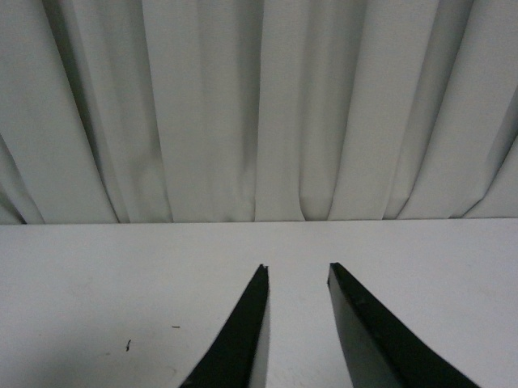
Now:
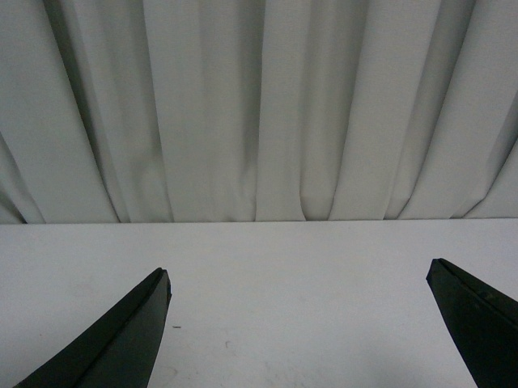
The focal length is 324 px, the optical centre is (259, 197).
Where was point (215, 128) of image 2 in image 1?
[214, 128]
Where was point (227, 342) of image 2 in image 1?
hidden
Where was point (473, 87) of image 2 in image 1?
[471, 87]
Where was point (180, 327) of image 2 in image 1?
[179, 327]
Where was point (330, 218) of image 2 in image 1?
[329, 218]
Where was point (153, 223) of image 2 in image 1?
[152, 223]
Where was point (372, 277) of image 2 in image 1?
[371, 277]
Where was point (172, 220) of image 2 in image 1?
[172, 220]
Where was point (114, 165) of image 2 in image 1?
[113, 165]
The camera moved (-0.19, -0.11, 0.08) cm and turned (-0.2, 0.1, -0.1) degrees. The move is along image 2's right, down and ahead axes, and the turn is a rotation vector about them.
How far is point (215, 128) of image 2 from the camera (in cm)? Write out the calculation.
In image 1: (214, 128)
Lens distortion: small
With the camera's turn undone = (214, 128) rotated by (0.2, -0.1, 0.1) degrees = (214, 127)
Parallax in x = 214 - 215 = -1 px, too small to triangulate
Depth ~ 45.0 cm
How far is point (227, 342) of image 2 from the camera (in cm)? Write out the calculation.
In image 1: hidden, so can't triangulate
Depth ~ 36.6 cm
